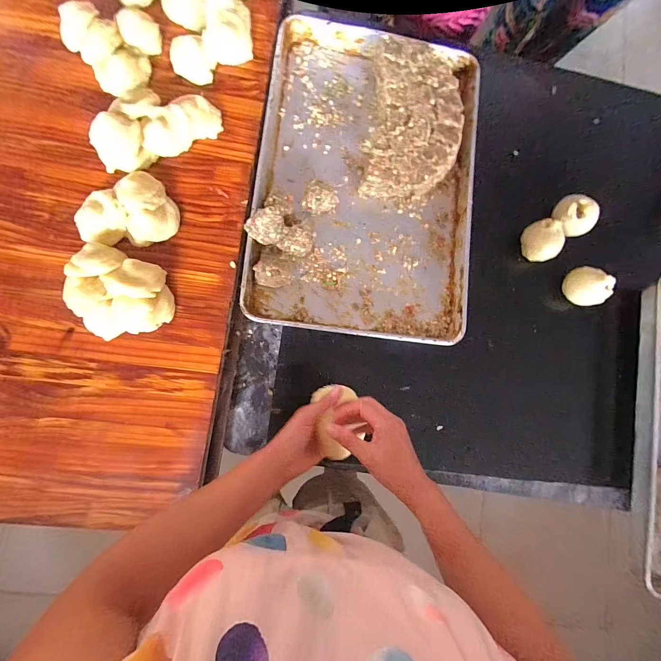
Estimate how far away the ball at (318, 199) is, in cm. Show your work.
Endpoints: (301, 202), (339, 202)
Real span ~ 7.1 cm
Apparent span = 339 - 301 = 38 px
Focal length ~ 320 px
Depth = focal length * real span / apparent span = 320 * 7.1 / 38 = 59.8 cm
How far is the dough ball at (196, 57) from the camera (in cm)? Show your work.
Endpoints: (192, 34), (192, 84)
Real span ~ 8.8 cm
Apparent span = 84 - 34 = 50 px
Depth = focal length * real span / apparent span = 320 * 8.8 / 50 = 56.3 cm
